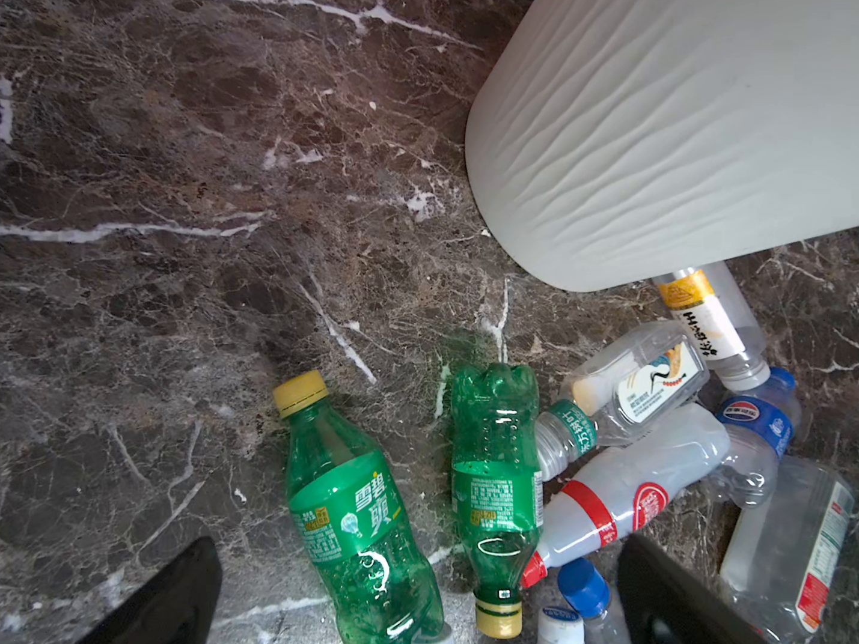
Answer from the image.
1. If the small green bottle at pixel column 345, row 501 were spun around to face directly toward the blue label at pixel column 746, row 411, which side of the picture would it be facing, right or left?
Right.
2. Which way, left or right, should a helper shove the blue label at pixel column 746, row 411, as seen by the camera, so the gap between it and the gripper grows?
Right.
3. To measure how far the yellow label at pixel column 686, row 291 is from the gripper, holding the tape's zero end at the gripper, which way would the tape run as seen from the camera, left or right?
Right.
4. A robot reported the small green bottle at pixel column 345, row 501 as the more distant object compared with the yellow label at pixel column 686, row 291. Was that report accurate?
No.
